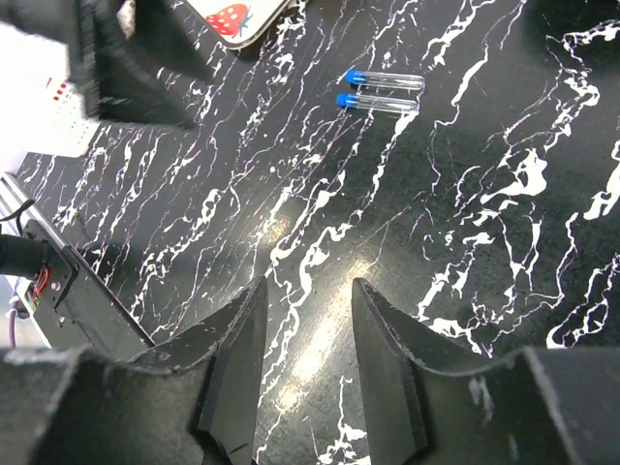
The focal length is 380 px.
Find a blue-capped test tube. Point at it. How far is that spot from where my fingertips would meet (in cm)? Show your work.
Where the fingertips would meet: at (309, 286), depth ≈ 14.9 cm
Blue-capped test tube: at (360, 77), depth ≈ 40.1 cm
Forward = object depth − fingertip depth = 40.1 − 14.9 = 25.2 cm
Right of the fingertips ≈ 5.2 cm
Down from the fingertips ≈ -18.8 cm
Distance = √(forward² + right² + down²) = √(25.2² + 5.2² + (-18.8)²) = 31.9 cm
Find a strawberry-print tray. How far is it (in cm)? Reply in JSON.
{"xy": [239, 21], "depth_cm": 52.5}
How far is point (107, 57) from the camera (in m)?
0.253
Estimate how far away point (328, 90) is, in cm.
42.5
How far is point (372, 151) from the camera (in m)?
0.380
